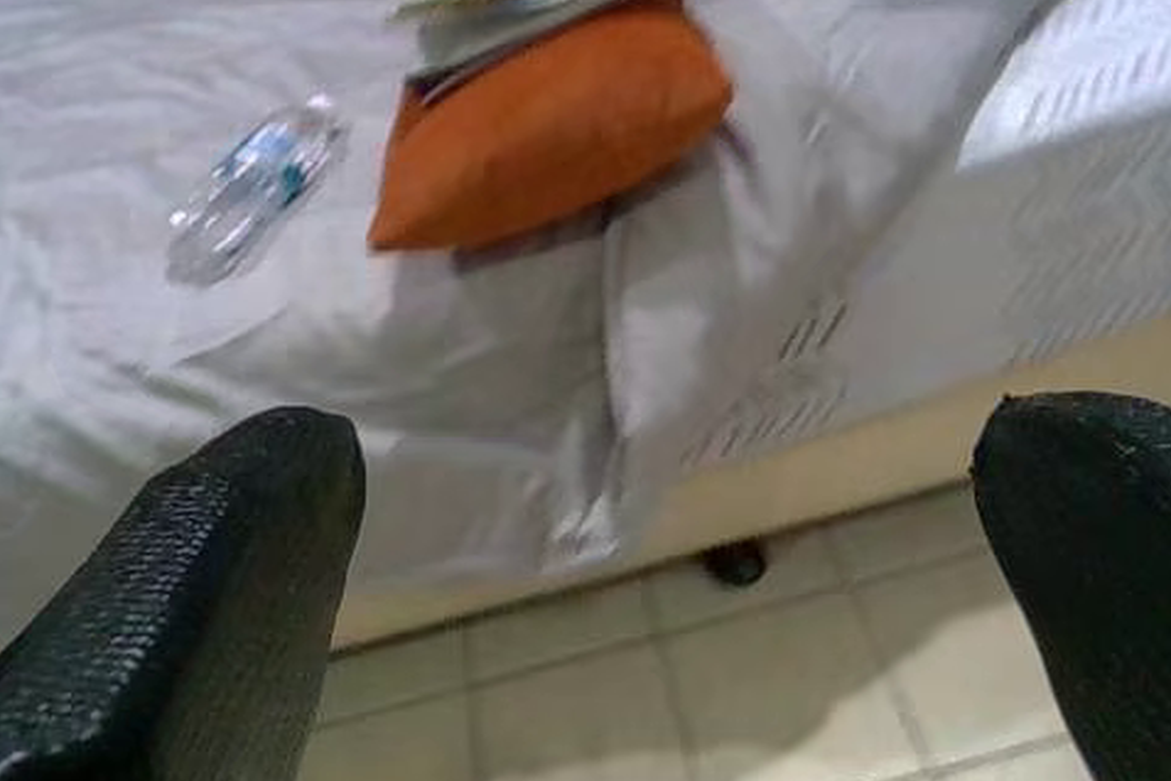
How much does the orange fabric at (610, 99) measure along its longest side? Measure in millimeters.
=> 222mm
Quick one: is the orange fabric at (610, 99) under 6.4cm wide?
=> no
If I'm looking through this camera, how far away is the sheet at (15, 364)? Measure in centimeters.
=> 71.4cm
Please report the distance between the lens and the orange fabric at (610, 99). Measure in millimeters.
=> 584mm
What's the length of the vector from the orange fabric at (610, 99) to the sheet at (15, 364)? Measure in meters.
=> 0.474m
